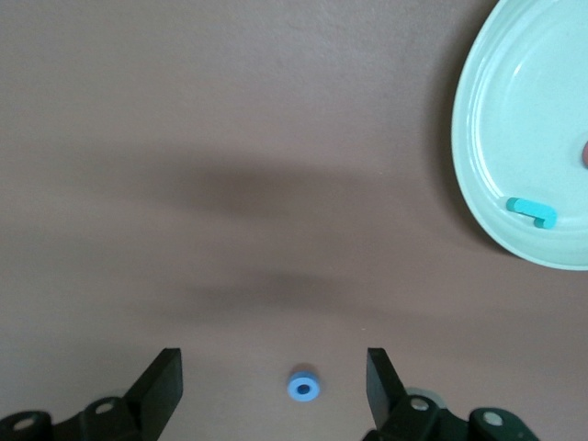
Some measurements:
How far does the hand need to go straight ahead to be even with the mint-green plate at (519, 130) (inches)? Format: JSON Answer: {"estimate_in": 2.4}
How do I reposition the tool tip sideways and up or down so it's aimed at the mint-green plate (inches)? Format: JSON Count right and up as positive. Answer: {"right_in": 5.8, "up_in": 4.5}
